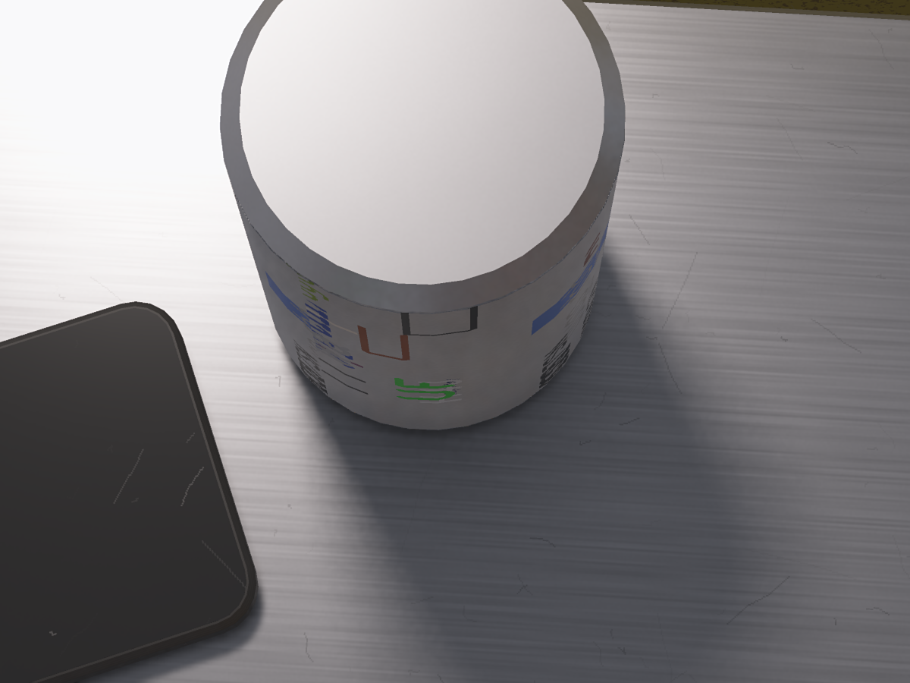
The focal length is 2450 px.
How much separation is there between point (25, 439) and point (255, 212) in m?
0.12

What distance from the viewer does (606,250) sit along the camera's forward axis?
1.805 feet

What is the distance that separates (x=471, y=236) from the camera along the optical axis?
17.18 inches

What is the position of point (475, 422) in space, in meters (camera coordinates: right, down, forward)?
(0.005, 0.018, 0.535)

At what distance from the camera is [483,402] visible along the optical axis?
20.38 inches

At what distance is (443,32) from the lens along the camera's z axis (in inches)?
17.55

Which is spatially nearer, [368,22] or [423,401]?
[368,22]

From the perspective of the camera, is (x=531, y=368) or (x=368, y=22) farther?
(x=531, y=368)

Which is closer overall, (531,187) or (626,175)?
(531,187)

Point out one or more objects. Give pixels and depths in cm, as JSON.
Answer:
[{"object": "can", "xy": [425, 193], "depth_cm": 43.8}]

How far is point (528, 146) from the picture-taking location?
440 mm

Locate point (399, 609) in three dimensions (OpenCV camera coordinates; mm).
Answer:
(-12, 58, 531)

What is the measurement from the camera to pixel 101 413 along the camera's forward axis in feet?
1.75

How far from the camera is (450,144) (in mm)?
441

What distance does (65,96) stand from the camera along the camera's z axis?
22.03 inches

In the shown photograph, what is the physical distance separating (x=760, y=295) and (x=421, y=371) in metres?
0.10

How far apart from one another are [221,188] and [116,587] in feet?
0.31

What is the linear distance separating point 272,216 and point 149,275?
0.12 m
